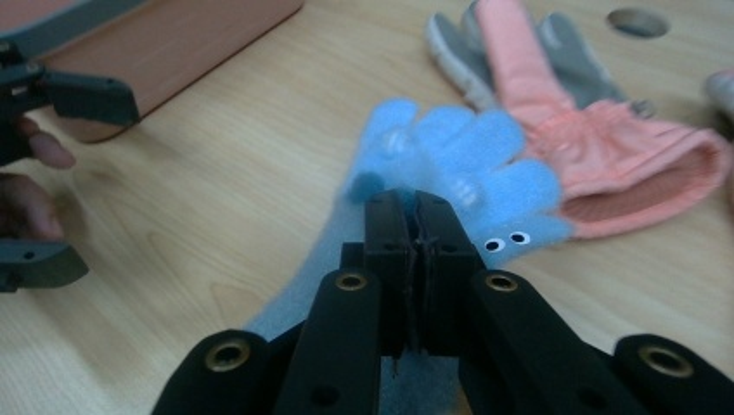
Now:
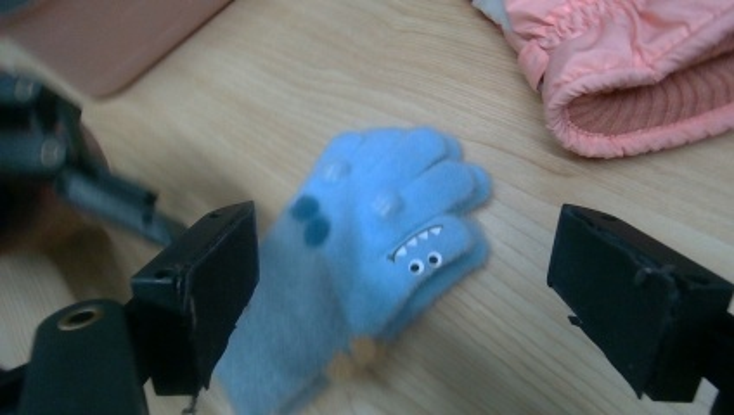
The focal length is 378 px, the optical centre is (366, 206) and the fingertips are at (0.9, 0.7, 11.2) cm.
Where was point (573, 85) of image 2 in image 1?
[574, 189]
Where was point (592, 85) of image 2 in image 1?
[587, 190]
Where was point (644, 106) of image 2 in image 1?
[611, 203]
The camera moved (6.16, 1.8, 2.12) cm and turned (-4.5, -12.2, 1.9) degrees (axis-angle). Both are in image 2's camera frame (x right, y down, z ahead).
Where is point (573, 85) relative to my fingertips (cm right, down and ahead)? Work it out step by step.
In image 1: (574, 189)
Lens distortion: small
Corrected for the turn = (574, 189) rotated by (4.5, 12.2, -1.9) degrees = (696, 144)
Disparity in x = 696 - 573 = 123 px
Pixels from centre = 696 - 366 = 330 px
Depth = (focal length * move right - pixels from centre * move ahead) / disparity = (378 * 6.16 - 330 * 2.12) / 123 = (2328.48 - 699.6) / 123 = 1628.88 / 123 = 13.2 cm
Right of the camera = (x - centre x) * depth / focal length = (573 - 366) * 13.2 / 378 = 7.2 cm
Down from the camera = (y - centre y) * depth / focal length = (85 - 206) * 13.2 / 378 = -4.2 cm
From the fingertips = (right, down, depth) - fingertips = (7.2, -4.2, 13.2) - (0.9, 0.7, 11.2) = (6.3, -4.9, 2.0) cm
Between the fingers? no
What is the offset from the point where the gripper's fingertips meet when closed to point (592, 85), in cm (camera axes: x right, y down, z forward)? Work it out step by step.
In image 1: (587, 190)
Lens distortion: small
Corrected for the turn = (587, 190) rotated by (4.5, 12.2, -1.9) degrees = (714, 144)
Disparity in x = 714 - 592 = 122 px
Pixels from centre = 714 - 366 = 348 px
Depth = (focal length * move right - pixels from centre * move ahead) / disparity = (378 * 6.16 - 348 * 2.12) / 122 = (2328.48 - 737.76) / 122 = 1590.72 / 122 = 13.0 cm
Right of the camera = (x - centre x) * depth / focal length = (592 - 366) * 13.0 / 378 = 7.8 cm
Down from the camera = (y - centre y) * depth / focal length = (85 - 206) * 13.0 / 378 = -4.2 cm
From the fingertips = (right, down, depth) - fingertips = (7.8, -4.2, 13.0) - (0.9, 0.7, 11.2) = (6.9, -4.9, 1.8) cm
Between the fingers? no
